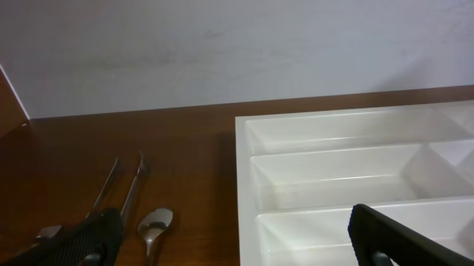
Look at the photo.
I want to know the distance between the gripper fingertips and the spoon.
~0.25 meters.
